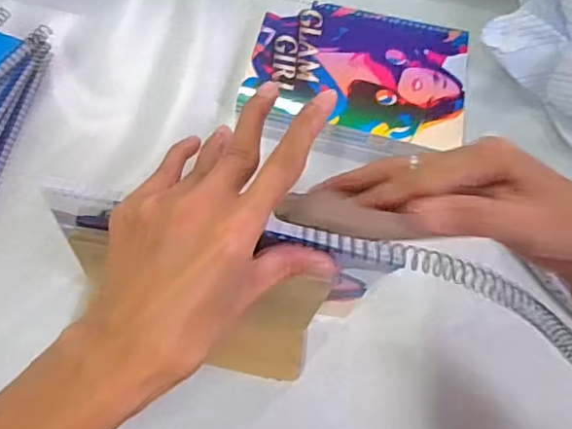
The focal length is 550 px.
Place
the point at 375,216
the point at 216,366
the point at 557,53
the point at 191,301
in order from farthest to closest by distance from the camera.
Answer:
the point at 557,53
the point at 216,366
the point at 375,216
the point at 191,301

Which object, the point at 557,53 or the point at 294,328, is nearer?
the point at 294,328

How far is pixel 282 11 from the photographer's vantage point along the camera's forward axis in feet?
1.779

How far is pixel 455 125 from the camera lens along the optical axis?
1.657 feet

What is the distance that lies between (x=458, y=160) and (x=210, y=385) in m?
0.226

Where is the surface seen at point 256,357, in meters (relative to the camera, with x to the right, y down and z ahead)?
(-0.024, 0.098, 0.415)

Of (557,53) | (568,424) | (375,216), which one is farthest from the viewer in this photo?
(557,53)

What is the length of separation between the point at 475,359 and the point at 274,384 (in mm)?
161

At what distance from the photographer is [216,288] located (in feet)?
0.839

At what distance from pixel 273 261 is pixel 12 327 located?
235 millimetres

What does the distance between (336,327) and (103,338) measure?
0.221m

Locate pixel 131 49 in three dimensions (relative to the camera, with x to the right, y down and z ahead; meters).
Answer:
(-0.156, -0.166, 0.527)

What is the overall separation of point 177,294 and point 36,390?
81mm

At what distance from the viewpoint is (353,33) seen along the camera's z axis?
21.12 inches

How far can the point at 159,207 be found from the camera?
0.255 meters

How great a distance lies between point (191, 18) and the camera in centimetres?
54.7

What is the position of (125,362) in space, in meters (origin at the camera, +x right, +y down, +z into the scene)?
(-0.071, 0.064, 0.249)

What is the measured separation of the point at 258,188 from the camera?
0.256m

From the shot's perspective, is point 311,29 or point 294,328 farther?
point 311,29

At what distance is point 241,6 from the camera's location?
56.3 centimetres

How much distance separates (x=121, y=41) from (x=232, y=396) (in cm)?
34.7

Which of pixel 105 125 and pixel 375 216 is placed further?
pixel 105 125

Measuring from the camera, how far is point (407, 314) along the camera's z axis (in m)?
0.453
